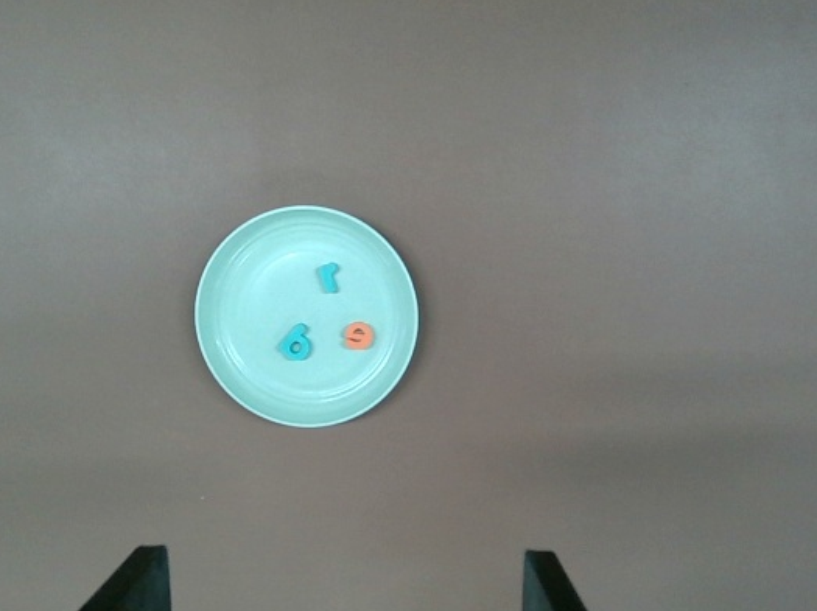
Measured from the fingertips, the blue plate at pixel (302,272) is 0.410 metres away.
